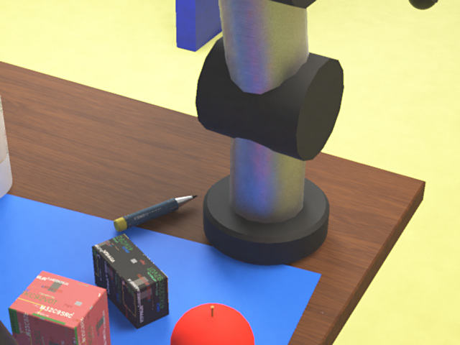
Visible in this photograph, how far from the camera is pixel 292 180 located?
0.898m

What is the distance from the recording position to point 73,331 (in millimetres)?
720

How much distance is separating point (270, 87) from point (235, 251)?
0.180 m

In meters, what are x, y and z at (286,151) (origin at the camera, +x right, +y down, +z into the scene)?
(0.052, -0.019, 0.851)

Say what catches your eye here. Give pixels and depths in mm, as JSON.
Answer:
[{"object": "box", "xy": [131, 280], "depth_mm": 825}]

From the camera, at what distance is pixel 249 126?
84.9cm

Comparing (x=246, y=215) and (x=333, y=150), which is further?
(x=333, y=150)

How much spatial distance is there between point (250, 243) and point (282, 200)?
0.169 ft

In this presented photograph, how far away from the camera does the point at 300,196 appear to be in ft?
3.028

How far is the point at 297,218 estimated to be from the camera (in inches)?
36.36

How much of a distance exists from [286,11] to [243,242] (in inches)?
9.50

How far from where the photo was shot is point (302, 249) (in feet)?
3.001

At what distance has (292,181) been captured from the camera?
0.900m

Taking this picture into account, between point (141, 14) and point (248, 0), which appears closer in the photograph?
point (248, 0)

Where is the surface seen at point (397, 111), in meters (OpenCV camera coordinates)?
(0.467, -0.172, 2.594)

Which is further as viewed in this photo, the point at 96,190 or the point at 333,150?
the point at 333,150

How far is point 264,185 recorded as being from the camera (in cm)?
89.2

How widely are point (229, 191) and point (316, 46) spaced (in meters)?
2.055
